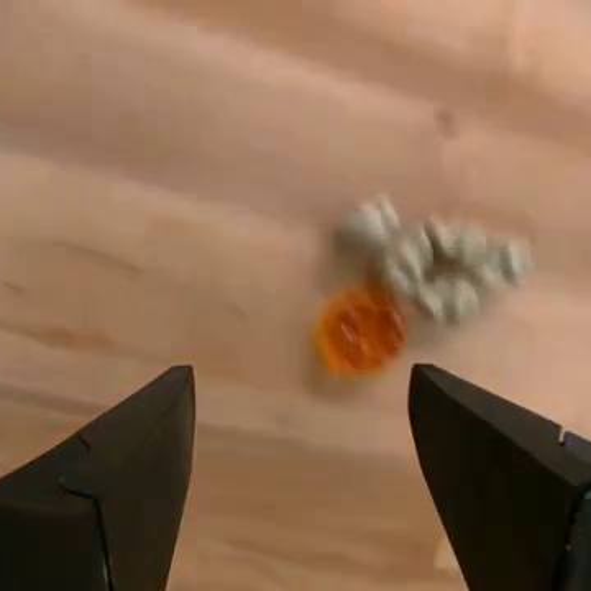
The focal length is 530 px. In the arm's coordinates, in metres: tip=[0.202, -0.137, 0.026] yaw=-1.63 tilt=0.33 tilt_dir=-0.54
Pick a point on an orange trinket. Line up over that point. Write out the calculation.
Orange trinket: pixel (360, 330)
Spot straight below the gripper: (277, 352)
Offset right in the picture ≈ 0.023 m
Offset up in the picture ≈ 0.005 m
Picture right, in the arm's axes = (cos(yaw), sin(yaw)) = (cos(-1.63), sin(-1.63)) = (-0.059, -0.998)
Picture up, in the arm's axes = (-sin(yaw), cos(yaw)) = (0.998, -0.059)
Move = offset right × picture right + offset up × picture up = 0.023 × (-0.059, -0.998) + 0.005 × (0.998, -0.059) = (0.004, -0.023) m
Target = tip + move = (0.202, -0.137) + (0.004, -0.023) = (0.206, -0.160) m
Length of the move = √(0.004² + (-0.023)²) = 0.023 m
Lined up before moving (within 0.02 m)? 0.023 ≥ 0.02, so no
